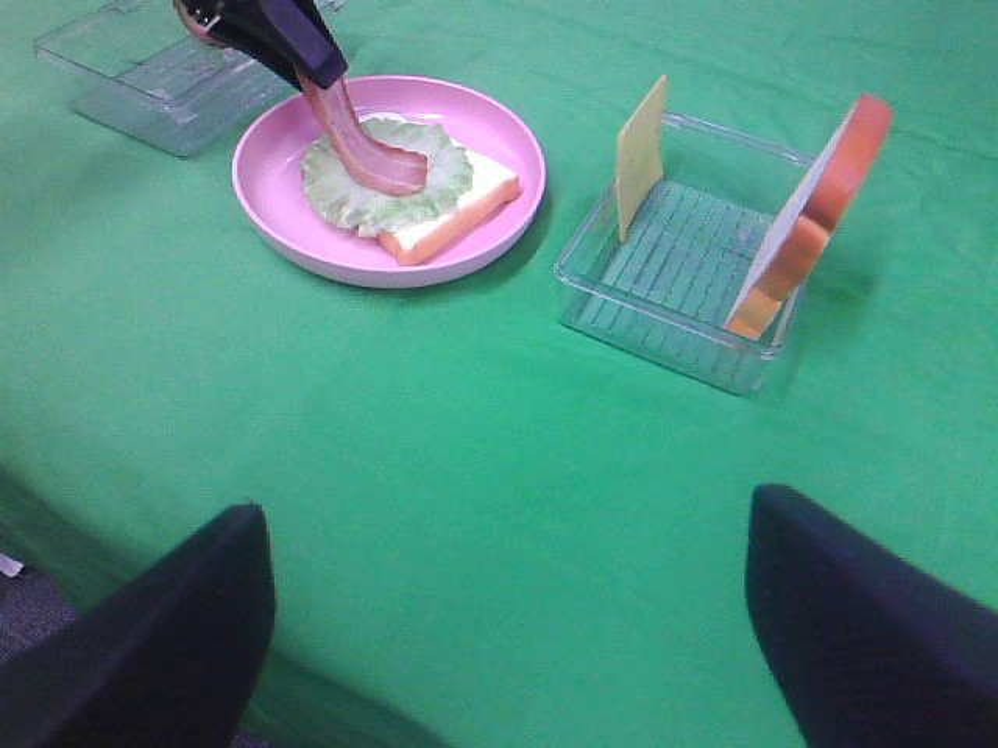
Q: The bacon @ column 390, row 170 — how far ahead of the fingertips along the approach axis, in inches? No need to be exact.
A: 16 inches.
Q: The bacon @ column 390, row 170: left or right of the hand?
A: Left.
